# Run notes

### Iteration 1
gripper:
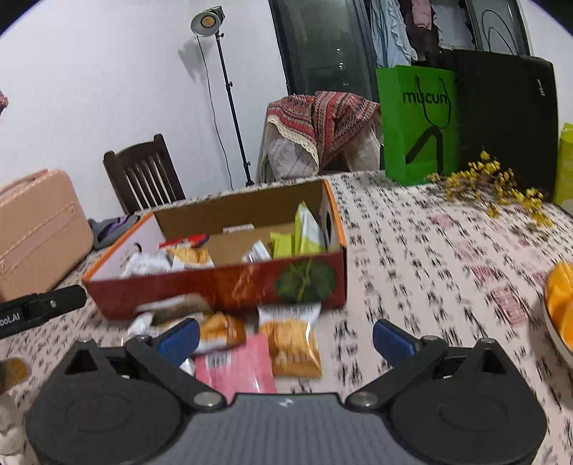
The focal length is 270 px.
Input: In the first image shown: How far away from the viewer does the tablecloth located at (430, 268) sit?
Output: 29.1cm
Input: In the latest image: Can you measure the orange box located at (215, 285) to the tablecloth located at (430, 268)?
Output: 24.7cm

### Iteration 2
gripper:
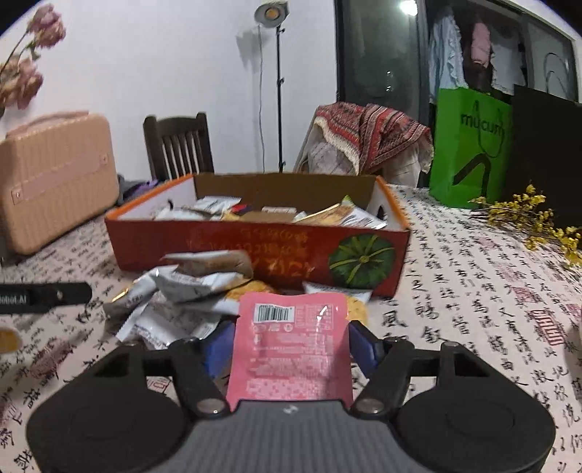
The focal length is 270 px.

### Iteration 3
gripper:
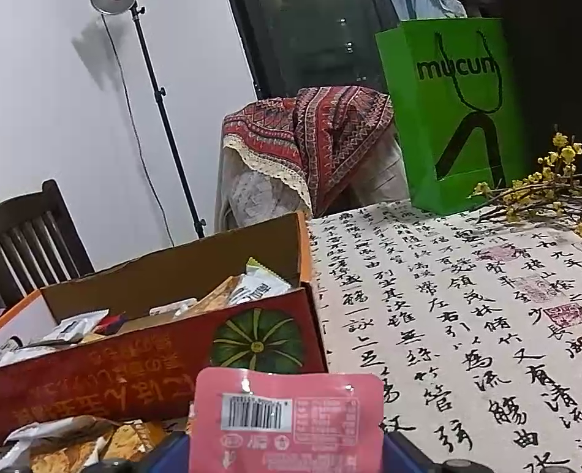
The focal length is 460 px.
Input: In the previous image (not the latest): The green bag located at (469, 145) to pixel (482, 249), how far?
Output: 26.3cm
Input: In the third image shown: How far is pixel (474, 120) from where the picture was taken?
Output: 57.7cm
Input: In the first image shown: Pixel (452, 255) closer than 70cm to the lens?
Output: yes
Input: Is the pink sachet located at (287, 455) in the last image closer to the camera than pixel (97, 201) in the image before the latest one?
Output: yes
